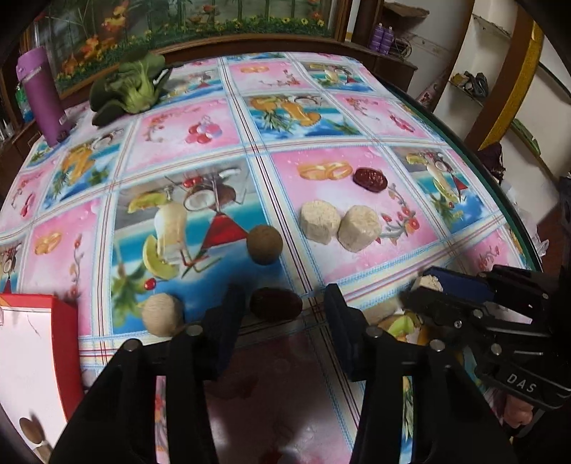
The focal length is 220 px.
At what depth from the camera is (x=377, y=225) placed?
12.9 cm

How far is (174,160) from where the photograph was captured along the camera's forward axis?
0.586 feet

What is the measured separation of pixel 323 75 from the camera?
0.335 metres

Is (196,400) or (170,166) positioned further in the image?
(170,166)

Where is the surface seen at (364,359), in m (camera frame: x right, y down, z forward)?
(0.029, 0.045, 0.066)

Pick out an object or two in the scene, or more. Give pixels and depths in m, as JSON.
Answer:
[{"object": "round table", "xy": [228, 142], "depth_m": 0.194}, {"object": "chunks", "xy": [360, 228], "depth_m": 0.125}]

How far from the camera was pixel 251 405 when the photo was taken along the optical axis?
9.0cm

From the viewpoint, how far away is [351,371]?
0.211 ft

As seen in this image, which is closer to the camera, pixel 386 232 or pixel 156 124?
pixel 386 232

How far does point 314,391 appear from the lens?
97mm

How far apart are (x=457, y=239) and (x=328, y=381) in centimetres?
17.3

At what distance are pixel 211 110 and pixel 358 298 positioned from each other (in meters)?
0.258

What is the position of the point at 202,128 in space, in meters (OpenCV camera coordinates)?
(-0.087, -0.116, 0.208)

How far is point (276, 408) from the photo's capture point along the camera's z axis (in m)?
0.090

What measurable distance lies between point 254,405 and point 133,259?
12.1 cm

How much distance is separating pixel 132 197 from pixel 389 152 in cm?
26.5

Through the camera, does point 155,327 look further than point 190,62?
No

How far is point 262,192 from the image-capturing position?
0.165 metres
